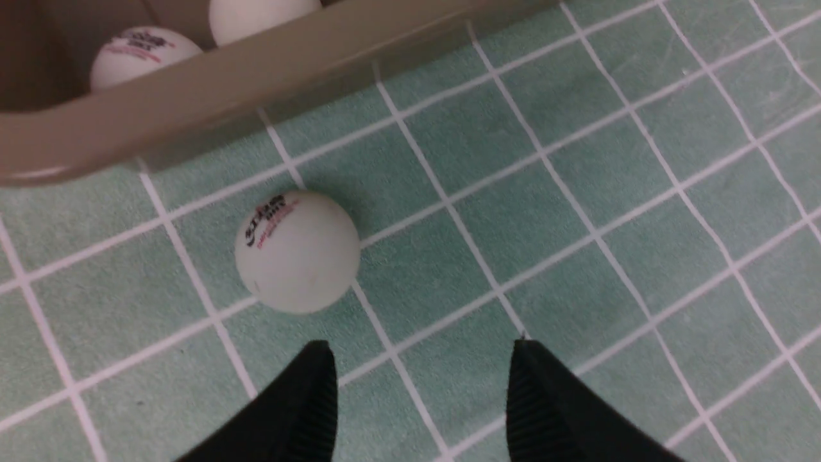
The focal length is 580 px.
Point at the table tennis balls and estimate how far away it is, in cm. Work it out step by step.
Position in the image: (297, 252)
Edges: (242, 280), (354, 225)
Size in pixels = sqrt((354 - 242)**2 + (280 - 225)**2) = 125 px
Physical size ~ 4.0 cm
Depth = focal length * physical size / size in pixels = 580 * 4.0 / 125 = 18.6 cm
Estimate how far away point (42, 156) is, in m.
0.120
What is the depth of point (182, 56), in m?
0.188
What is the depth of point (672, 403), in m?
0.224
